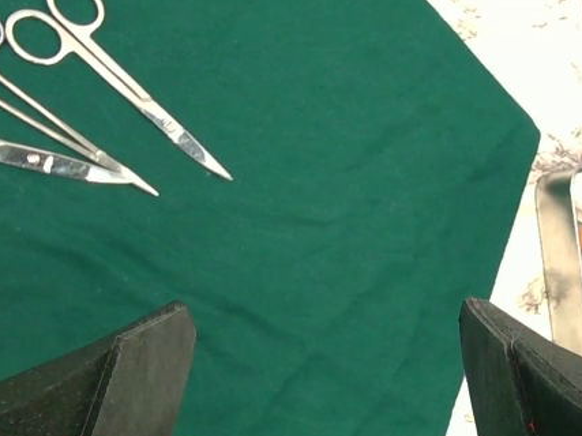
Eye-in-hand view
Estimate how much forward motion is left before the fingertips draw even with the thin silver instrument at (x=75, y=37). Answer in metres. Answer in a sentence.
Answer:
Moving straight along its axis, the tool tip reaches the level of the thin silver instrument at (x=75, y=37) after 0.186 m.
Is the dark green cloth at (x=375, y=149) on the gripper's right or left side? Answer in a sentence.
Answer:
To center on the dark green cloth at (x=375, y=149), the arm must translate right.
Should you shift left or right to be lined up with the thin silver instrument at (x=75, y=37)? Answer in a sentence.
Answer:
To grasp the thin silver instrument at (x=75, y=37), the jaws have to slide left.
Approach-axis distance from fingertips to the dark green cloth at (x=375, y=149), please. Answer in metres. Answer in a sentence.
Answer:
The along-axis distance from the fingertips to the dark green cloth at (x=375, y=149) works out to 0.236 m.
